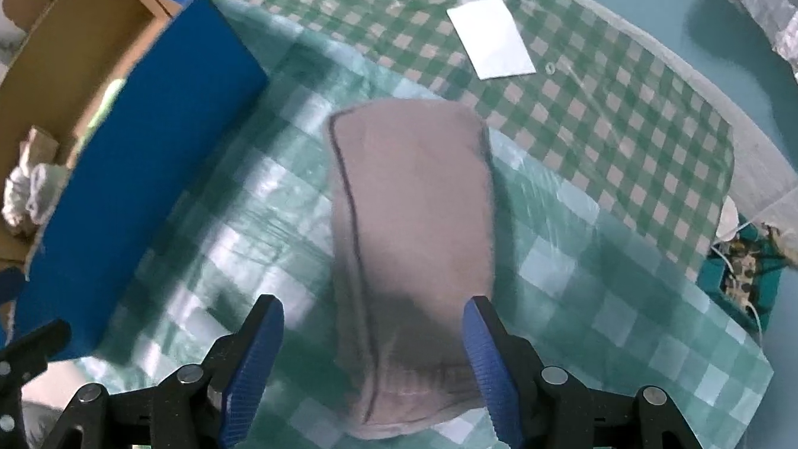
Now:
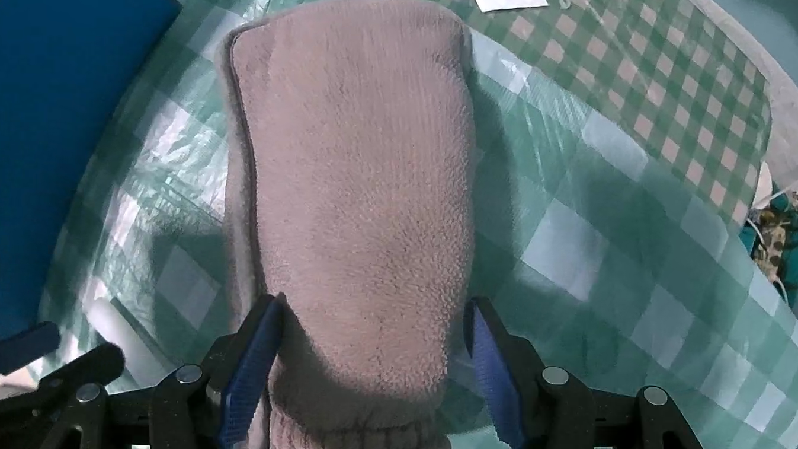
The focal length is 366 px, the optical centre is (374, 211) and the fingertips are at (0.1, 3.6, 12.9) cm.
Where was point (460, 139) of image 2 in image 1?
[486, 204]
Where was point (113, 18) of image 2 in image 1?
[223, 84]
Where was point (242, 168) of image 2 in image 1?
[349, 214]
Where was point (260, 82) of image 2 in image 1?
[358, 155]
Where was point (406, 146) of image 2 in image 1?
[458, 205]
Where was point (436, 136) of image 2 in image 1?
[473, 201]
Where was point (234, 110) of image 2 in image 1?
[340, 173]
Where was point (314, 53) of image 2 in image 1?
[394, 139]
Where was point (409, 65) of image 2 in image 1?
[454, 152]
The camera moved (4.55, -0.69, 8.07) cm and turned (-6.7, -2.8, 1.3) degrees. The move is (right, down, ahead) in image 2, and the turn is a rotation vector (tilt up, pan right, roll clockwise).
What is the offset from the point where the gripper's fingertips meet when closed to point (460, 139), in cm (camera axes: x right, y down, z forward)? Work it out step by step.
Match in image 1: (486, 204)
Lens distortion: too large to triangulate
Depth by eye ≈ 11.3 cm
Right of the camera = (x - centre x) * depth / focal length = (460 - 374) * 11.3 / 366 = 2.7 cm
Down from the camera = (y - centre y) * depth / focal length = (139 - 211) * 11.3 / 366 = -2.2 cm
From the fingertips = (right, down, depth) - fingertips = (2.7, -2.2, 11.3) - (0.1, 3.6, 12.9) = (2.6, -5.8, -1.6) cm
Between the fingers? no
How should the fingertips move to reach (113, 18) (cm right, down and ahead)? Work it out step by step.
Match in image 1: (223, 84)
Lens distortion: too large to triangulate
Depth by eye ≈ 13.9 cm
Right of the camera ≈ -14.1 cm
Down from the camera ≈ -10.4 cm
From the fingertips = (right, down, depth) - fingertips = (-14.1, -10.4, 13.9) - (0.1, 3.6, 12.9) = (-14.2, -14.0, 1.0) cm
Between the fingers? no
